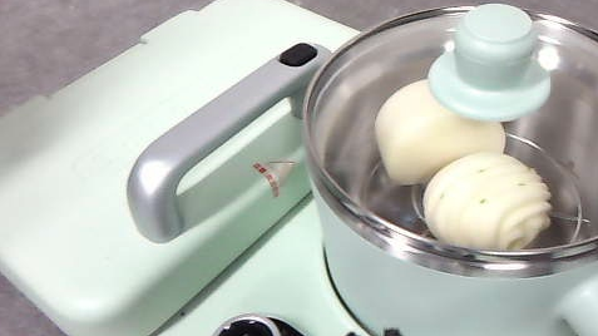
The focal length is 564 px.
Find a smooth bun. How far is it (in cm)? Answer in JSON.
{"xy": [422, 129], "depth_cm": 27.2}
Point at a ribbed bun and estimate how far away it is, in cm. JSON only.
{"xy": [488, 202], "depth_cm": 24.3}
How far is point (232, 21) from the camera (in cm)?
39.5
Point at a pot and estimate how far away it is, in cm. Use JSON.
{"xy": [461, 293], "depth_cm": 21.2}
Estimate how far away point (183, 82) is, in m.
0.352
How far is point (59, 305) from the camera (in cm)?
26.0
